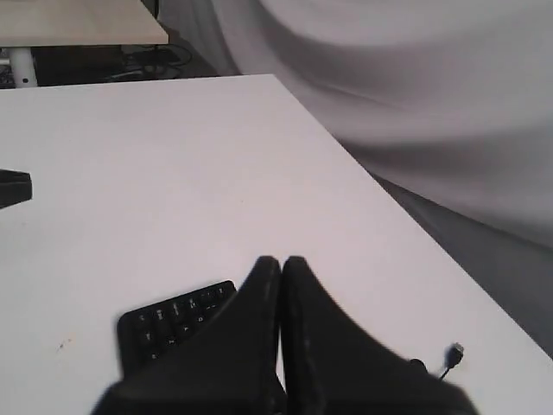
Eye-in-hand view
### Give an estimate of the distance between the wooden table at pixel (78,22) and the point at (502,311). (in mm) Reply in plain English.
~1313 millimetres

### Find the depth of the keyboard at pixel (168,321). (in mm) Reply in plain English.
About 497 millimetres from the camera.

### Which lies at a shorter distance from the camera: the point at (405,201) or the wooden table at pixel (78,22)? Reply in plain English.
Closer: the point at (405,201)

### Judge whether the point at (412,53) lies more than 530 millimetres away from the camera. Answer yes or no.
yes

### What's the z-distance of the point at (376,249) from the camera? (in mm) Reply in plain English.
I'd say 669 millimetres.

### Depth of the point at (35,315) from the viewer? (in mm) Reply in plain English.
Somewhere near 493 millimetres.

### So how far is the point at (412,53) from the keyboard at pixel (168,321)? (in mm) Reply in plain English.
Best guess: 692 millimetres.

